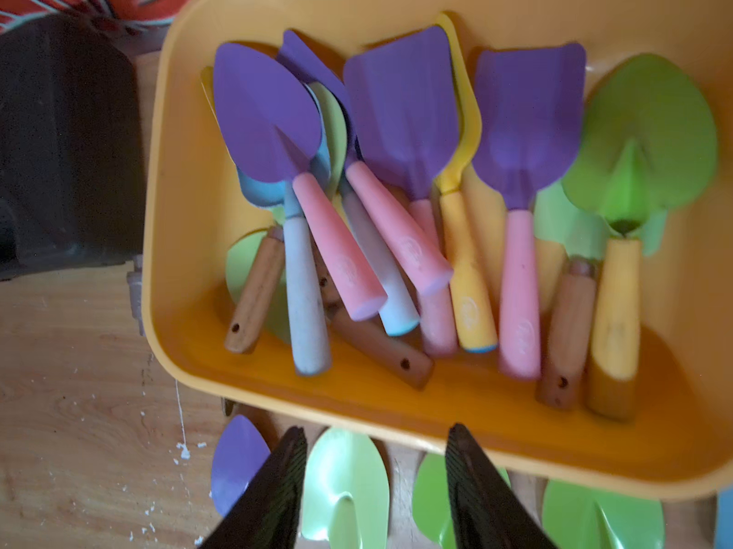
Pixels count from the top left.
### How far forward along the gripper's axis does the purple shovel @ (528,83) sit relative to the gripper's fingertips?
0.161 metres

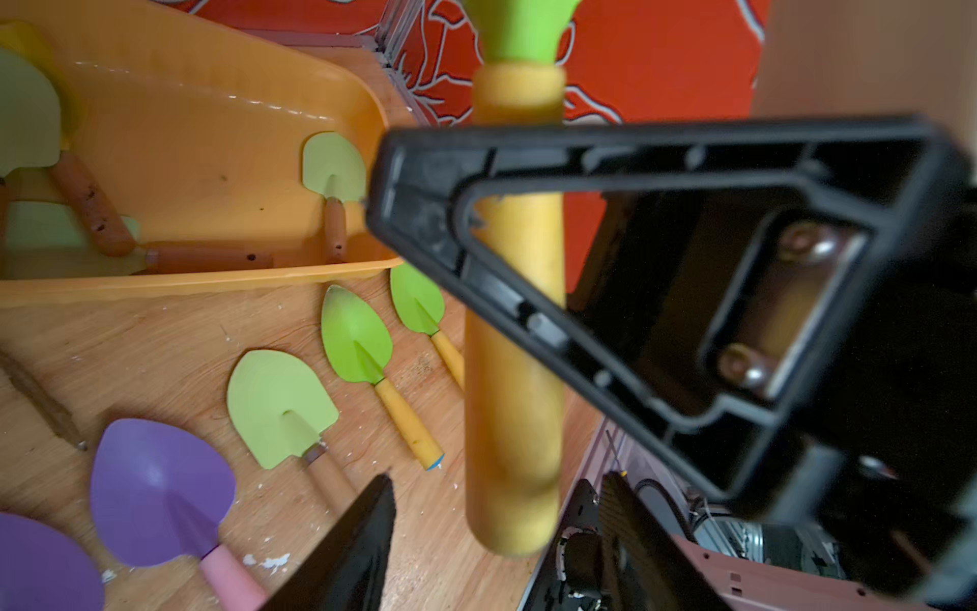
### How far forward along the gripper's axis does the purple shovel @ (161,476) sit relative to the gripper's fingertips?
0.108 metres

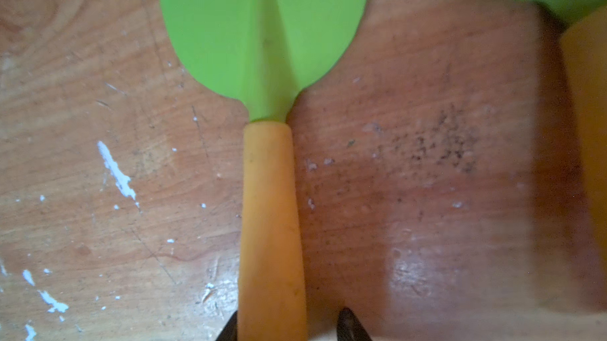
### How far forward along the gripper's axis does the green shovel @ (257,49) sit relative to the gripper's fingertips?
0.031 metres

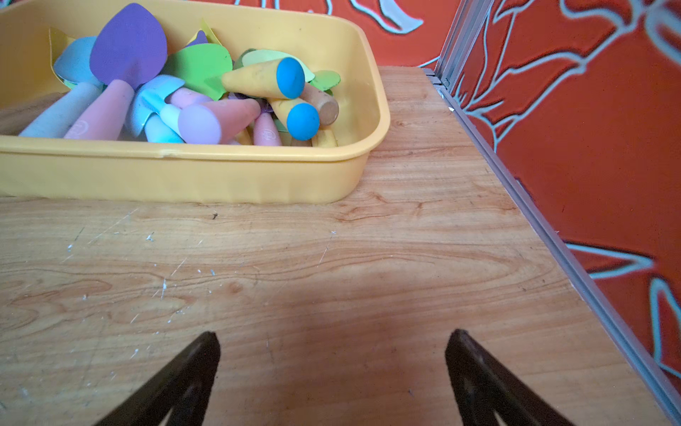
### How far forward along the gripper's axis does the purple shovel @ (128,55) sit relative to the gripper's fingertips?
0.214 metres

